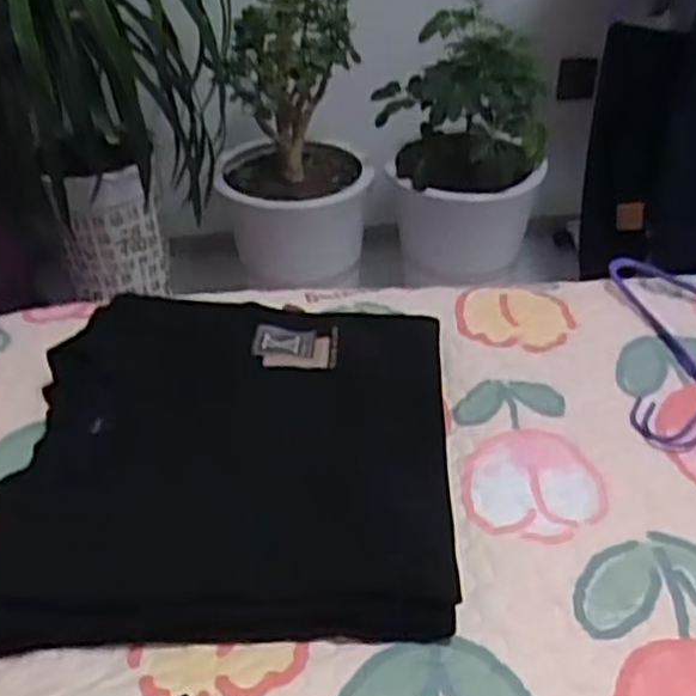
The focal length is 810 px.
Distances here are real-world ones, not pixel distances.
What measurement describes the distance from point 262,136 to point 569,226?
39.25 inches

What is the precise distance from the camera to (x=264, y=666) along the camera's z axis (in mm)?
529

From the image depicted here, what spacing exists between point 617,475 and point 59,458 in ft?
1.50

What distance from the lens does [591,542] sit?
0.61 m

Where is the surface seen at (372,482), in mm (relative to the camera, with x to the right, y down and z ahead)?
(18, 98, 584)

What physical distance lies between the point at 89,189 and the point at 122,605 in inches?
37.17

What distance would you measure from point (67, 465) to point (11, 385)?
0.14m

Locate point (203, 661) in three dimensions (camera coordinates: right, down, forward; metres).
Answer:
(-0.096, 0.209, 0.536)

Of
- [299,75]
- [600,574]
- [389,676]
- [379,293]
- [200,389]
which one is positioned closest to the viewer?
[389,676]

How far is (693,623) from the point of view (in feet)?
1.81

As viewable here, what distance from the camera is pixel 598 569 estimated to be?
1.932 feet

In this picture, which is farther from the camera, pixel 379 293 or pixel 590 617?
pixel 379 293

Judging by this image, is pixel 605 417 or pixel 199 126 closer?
pixel 605 417

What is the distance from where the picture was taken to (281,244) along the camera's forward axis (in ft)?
5.33

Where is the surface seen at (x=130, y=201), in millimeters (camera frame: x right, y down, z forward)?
(-358, -241, 1402)

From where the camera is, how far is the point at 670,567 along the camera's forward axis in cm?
58.8

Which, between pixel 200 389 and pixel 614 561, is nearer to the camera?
pixel 614 561

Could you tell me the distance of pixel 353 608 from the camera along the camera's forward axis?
53.8 cm

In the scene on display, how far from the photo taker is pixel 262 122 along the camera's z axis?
4.807ft

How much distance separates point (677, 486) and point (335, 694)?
33.3cm

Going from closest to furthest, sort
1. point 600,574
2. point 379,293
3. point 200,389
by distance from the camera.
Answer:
point 600,574
point 200,389
point 379,293

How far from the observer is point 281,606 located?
0.54 m

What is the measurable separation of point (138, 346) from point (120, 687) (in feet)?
1.06
